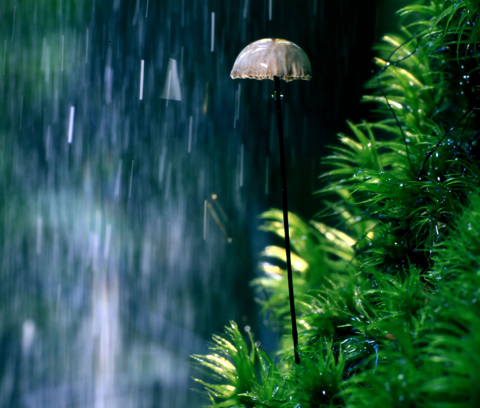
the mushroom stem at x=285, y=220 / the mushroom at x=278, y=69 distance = 0.03 metres
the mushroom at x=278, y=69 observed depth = 0.07 metres
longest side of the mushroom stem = 0.05 metres
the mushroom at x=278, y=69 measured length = 0.06 metres
